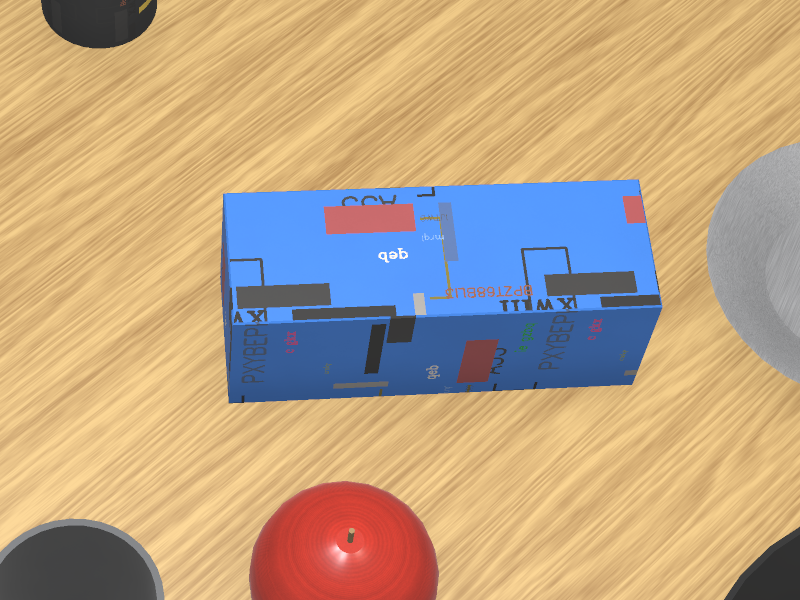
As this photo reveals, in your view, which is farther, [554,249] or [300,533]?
[554,249]

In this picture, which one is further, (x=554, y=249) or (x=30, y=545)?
(x=554, y=249)

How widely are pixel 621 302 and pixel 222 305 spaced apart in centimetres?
19.9

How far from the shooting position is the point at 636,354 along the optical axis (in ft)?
3.351

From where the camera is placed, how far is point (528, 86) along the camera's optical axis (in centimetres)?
113.6

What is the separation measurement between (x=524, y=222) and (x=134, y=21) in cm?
24.9

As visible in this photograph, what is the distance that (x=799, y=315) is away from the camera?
107.4 centimetres

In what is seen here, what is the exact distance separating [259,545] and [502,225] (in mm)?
191

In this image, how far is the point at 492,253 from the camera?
98.9cm

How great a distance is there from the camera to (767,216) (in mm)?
1096

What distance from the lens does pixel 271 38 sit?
3.728 feet

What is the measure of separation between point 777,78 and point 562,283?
241 millimetres

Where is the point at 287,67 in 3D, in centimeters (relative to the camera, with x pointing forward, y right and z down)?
(112.8, -5.9, -12.3)

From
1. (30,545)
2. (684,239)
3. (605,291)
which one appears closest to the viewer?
(30,545)

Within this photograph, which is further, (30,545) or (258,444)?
(258,444)

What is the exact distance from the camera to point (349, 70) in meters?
1.130

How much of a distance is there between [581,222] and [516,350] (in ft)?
0.221

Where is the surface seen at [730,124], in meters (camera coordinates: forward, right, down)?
(1.135, 0.176, -0.093)

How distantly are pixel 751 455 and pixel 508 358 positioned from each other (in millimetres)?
130

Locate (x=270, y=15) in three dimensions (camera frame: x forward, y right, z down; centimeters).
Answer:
(114.4, -6.9, -15.2)

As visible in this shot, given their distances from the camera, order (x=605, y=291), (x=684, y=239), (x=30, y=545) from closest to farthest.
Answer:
(x=30, y=545) < (x=605, y=291) < (x=684, y=239)

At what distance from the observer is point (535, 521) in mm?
1007

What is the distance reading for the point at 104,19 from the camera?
1095 millimetres
